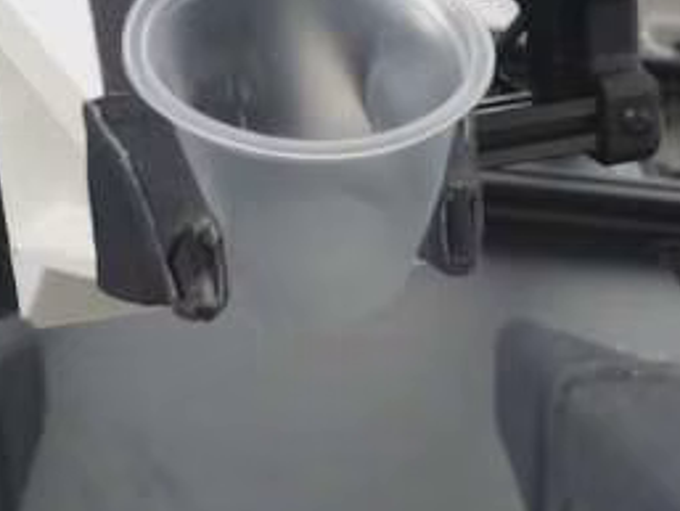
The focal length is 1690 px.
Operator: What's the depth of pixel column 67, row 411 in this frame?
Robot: From the viewpoint of this photo, pixel column 67, row 411 is 49.2 cm away.
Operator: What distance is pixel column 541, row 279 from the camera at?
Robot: Relative to the camera, pixel column 541, row 279 sits at a depth of 61.2 cm.
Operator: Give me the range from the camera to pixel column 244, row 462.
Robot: The distance between the lens and pixel column 244, row 462 is 48.4 cm.
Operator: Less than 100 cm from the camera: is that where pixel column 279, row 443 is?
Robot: yes
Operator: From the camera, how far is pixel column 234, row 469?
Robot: Pixel column 234, row 469 is at a depth of 47.9 cm.
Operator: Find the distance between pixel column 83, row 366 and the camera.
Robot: Measured from the camera, pixel column 83, row 366 is 51.5 cm away.
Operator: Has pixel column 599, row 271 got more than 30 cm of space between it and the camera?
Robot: yes
